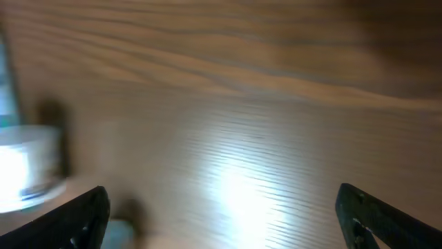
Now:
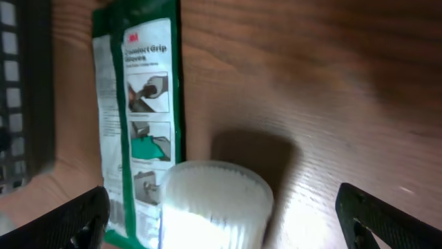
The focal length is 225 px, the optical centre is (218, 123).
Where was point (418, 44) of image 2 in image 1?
[95, 48]
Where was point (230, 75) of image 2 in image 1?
[32, 70]
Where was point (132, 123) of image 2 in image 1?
out of view
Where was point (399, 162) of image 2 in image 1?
[104, 109]
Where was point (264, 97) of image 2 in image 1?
[49, 82]
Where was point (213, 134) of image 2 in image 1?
[32, 109]
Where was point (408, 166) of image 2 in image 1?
[107, 110]
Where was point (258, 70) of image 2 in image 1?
[43, 66]
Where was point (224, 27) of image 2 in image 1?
[22, 40]
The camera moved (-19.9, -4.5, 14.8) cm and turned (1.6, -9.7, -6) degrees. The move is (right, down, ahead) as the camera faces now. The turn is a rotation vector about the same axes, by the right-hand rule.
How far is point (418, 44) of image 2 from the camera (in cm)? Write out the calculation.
In image 1: (95, 48)
Lens distortion: small
With the camera's turn undone = (95, 48) rotated by (-1.6, 9.7, 6) degrees = (149, 50)
Parallax in x = 149 - 418 = -269 px
Pixels from centre = 149 - 218 = -69 px
Depth = (focal length · move right - pixels from centre · move ahead) / parallax = (225 · (-19.9) - (-69) · 14.8) / (-269) = (-4477.5 - (-1021.2)) / (-269) = -3456.3 / (-269) = 12.8 cm
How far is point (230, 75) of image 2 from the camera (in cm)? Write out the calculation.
In image 1: (32, 70)
Lens distortion: small
With the camera's turn undone = (32, 70) rotated by (-1.6, 9.7, 6) degrees = (95, 67)
Parallax in x = 95 - 230 = -135 px
Pixels from centre = 95 - 218 = -123 px
Depth = (focal length · move right - pixels from centre · move ahead) / parallax = (225 · (-19.9) - (-123) · 14.8) / (-135) = (-4477.5 - (-1820.4)) / (-135) = -2657.1 / (-135) = 19.7 cm
